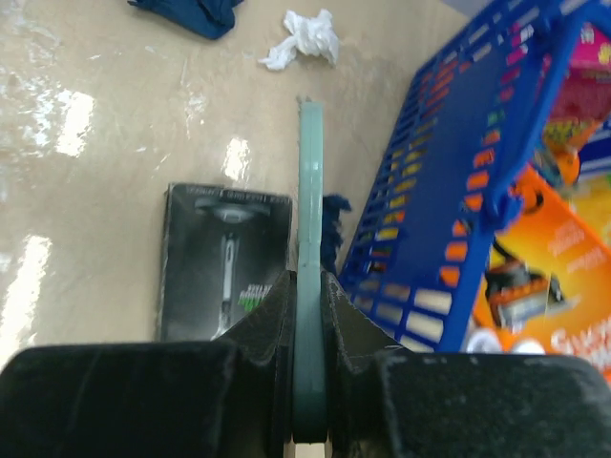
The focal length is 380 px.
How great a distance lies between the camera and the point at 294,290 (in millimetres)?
124

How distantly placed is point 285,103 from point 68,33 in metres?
0.189

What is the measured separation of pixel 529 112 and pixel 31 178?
1.138ft

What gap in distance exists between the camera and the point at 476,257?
0.197 meters

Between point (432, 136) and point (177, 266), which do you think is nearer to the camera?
point (177, 266)

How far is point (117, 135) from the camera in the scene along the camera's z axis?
312mm

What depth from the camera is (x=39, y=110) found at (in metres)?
0.291

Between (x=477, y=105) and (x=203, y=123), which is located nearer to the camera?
(x=477, y=105)

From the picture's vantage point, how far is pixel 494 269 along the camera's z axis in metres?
0.280

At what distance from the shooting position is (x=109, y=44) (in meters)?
0.312

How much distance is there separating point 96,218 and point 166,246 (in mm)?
78

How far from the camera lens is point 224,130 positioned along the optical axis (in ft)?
1.138

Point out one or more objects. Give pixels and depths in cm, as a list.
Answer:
- brush (311,182): 14.2 cm
- worktop (106,210): 30.6 cm

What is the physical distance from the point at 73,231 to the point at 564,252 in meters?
0.366

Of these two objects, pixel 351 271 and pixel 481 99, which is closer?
pixel 481 99

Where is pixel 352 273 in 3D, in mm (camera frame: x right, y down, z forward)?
(37, 36, 353)

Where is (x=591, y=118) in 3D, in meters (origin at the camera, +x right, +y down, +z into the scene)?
(0.268, -0.112, 0.357)

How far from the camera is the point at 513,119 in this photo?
0.213 metres
